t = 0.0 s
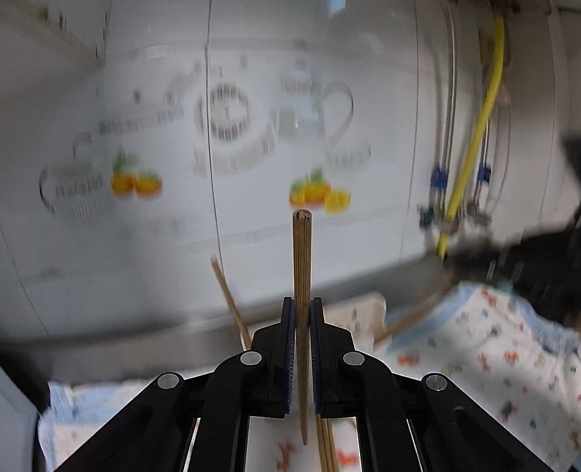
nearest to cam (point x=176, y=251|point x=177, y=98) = point x=177, y=98
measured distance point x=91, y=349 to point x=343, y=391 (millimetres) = 404
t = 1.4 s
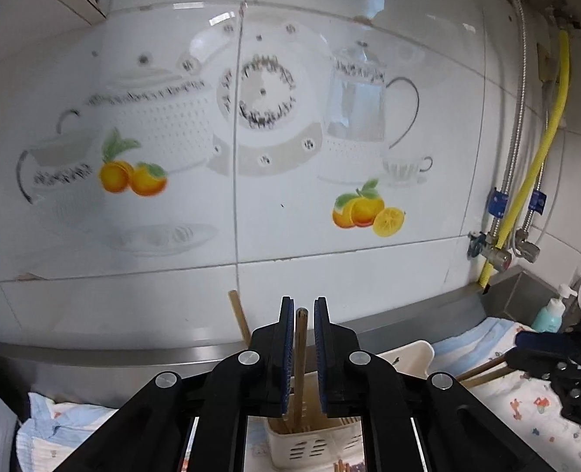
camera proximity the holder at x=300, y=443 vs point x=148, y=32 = point x=148, y=32
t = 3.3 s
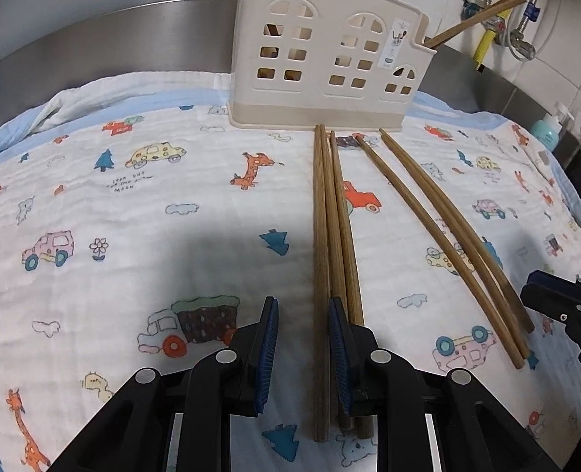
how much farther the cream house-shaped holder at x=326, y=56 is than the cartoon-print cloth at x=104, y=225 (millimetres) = 41
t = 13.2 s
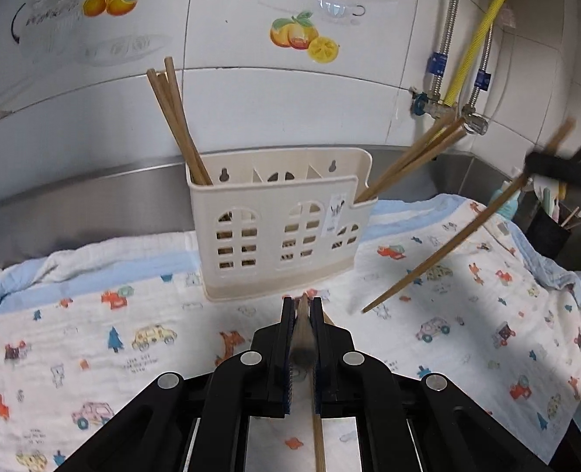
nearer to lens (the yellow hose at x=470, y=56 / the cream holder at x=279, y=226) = cream holder
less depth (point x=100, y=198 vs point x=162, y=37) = point x=162, y=37
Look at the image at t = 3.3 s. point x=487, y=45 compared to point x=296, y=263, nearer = point x=296, y=263
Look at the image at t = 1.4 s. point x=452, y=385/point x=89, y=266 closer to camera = point x=452, y=385
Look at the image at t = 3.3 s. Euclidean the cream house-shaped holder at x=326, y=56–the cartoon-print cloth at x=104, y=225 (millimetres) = 205
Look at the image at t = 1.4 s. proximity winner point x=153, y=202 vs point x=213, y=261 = point x=153, y=202
